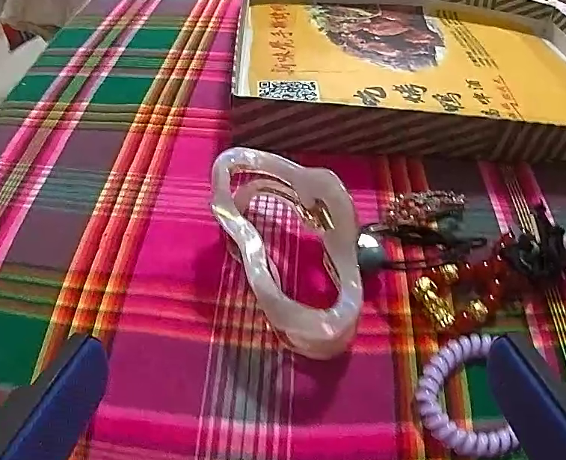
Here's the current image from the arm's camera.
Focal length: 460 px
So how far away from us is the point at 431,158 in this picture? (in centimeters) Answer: About 25.6cm
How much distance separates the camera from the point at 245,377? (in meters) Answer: About 0.167m
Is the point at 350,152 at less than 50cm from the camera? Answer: Yes
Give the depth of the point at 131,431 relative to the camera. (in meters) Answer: About 0.148m
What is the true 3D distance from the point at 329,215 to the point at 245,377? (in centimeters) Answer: About 6.9cm
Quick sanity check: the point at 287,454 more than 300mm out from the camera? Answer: No
